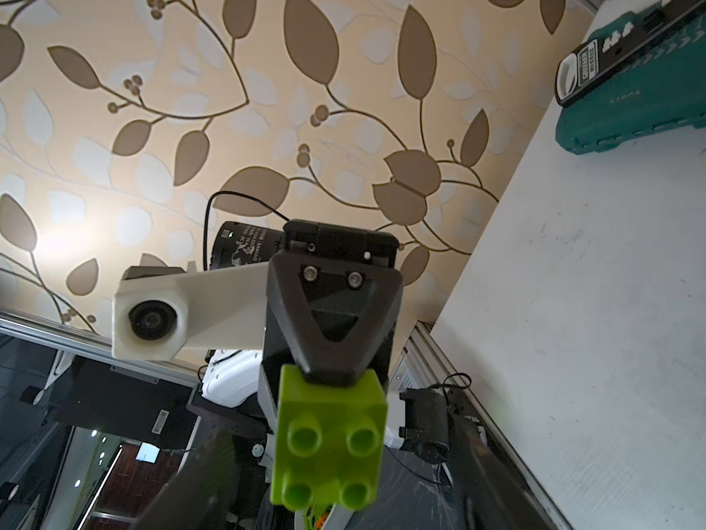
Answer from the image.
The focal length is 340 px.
Q1. lateral offset of the small lime green brick at [329, 418] from the gripper fingers? Answer in centimetres. Return JSON. Count right as positive.
A1. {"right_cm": -0.5}

Q2. How far must I push the gripper forward so the fingertips line up with the small lime green brick at [329, 418]? Answer in centimetres. Return JSON.
A2. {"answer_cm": 1.1}

